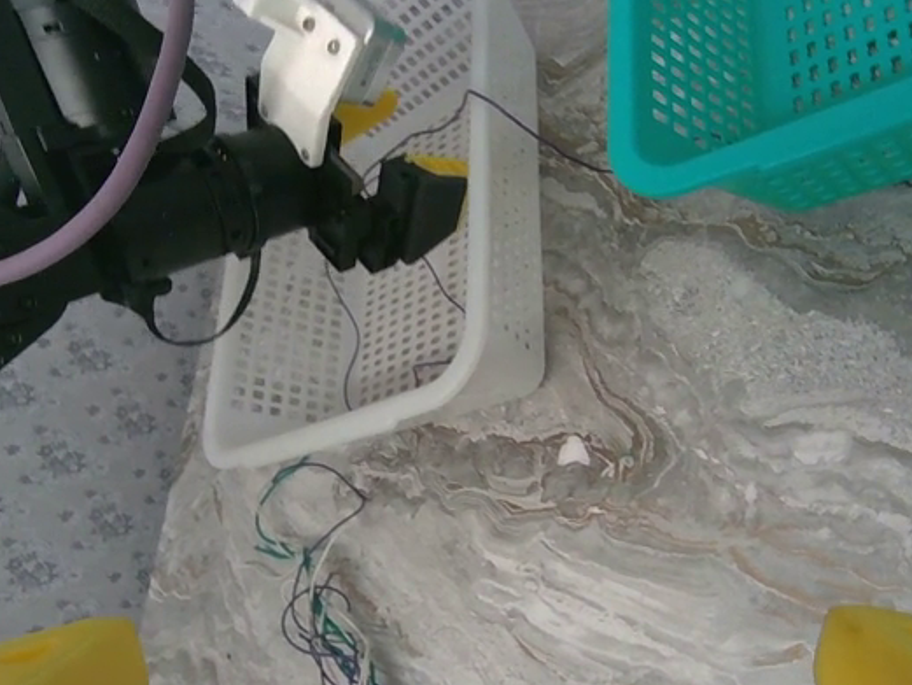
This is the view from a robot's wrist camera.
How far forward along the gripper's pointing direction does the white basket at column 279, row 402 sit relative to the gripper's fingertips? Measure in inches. About 15.0 in, forward only.
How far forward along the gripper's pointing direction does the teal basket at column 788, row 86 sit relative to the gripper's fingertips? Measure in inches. About 12.5 in, forward only.
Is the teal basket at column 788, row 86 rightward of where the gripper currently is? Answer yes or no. yes
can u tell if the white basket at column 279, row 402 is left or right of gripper Confirmed: left.
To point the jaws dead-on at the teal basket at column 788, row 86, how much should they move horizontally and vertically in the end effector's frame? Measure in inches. Go 6.5 in right and 2.5 in up.
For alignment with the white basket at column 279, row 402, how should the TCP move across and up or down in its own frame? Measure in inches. You'd move 5.6 in left and 6.0 in down.
